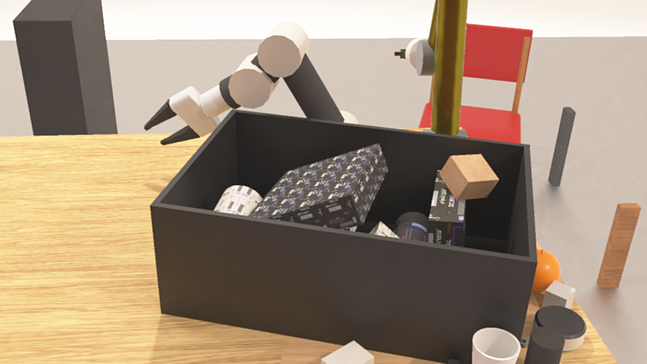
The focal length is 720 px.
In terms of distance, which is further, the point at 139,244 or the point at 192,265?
the point at 139,244

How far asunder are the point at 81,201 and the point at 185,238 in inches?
20.32

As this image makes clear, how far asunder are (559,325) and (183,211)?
649 mm

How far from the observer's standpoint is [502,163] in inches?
54.81

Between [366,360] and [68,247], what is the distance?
66.4 centimetres

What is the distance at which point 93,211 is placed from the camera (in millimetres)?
1528

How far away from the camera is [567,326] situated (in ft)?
3.919

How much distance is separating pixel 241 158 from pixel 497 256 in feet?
2.160

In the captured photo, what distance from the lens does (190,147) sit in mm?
1807

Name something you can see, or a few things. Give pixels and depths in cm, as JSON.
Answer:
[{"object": "cube", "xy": [559, 295], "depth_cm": 125.8}, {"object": "box", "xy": [469, 176], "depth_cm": 127.1}, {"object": "can", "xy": [562, 324], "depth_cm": 119.7}]

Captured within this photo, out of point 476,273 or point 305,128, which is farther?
point 305,128

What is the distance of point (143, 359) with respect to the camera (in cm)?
114.6

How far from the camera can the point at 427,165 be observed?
4.690 ft

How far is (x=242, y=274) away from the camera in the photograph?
116.3cm

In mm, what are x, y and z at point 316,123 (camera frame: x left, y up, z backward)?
(14, 117, -1440)

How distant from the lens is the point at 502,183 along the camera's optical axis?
1413 mm

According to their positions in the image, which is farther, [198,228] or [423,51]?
[423,51]

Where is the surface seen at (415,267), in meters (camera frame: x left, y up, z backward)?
(-0.139, -0.129, -1.082)
